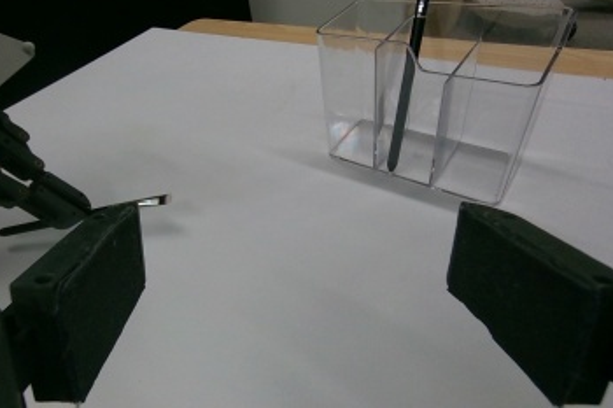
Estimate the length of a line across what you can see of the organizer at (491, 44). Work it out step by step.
Physical size ≈ 12.6 cm
Edges: (324, 97), (537, 105)
Size in pixels = √((537 - 324)² + (105 - 97)²) = 213 px
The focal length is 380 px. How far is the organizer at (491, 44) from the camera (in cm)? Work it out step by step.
Distance = focal length · physical size / size in pixels = 380 · 12.6 / 213 = 22.5 cm
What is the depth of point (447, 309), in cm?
19.9
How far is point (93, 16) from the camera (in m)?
1.30
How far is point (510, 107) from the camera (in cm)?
19.5
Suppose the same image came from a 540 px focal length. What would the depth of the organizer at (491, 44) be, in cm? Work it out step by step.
Distance = focal length · physical size / size in pixels = 540 · 12.6 / 213 = 31.9 cm
